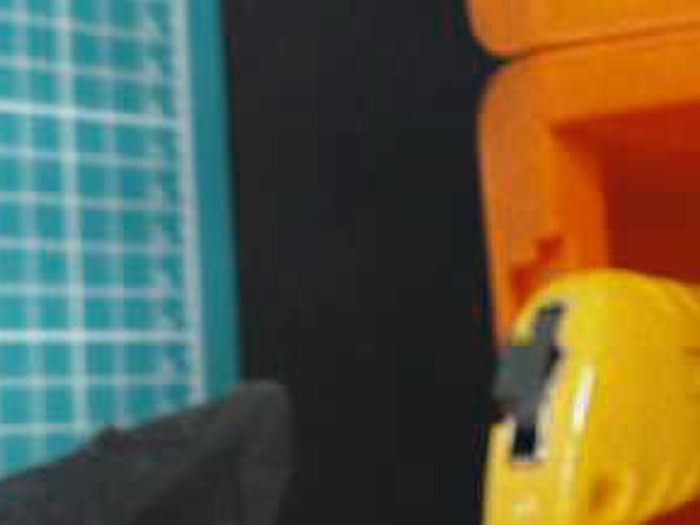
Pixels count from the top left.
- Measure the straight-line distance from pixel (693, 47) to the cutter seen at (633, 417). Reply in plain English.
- It comes to 52 mm.
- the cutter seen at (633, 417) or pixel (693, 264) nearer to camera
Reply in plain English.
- The cutter seen at (633, 417) is closer to the camera.
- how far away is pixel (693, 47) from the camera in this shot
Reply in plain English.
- Depth: 207 mm.
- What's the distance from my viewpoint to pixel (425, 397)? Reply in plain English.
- About 384 mm.
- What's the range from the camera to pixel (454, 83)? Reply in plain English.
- Somewhere near 400 mm.
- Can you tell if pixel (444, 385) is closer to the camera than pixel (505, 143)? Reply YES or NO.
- NO
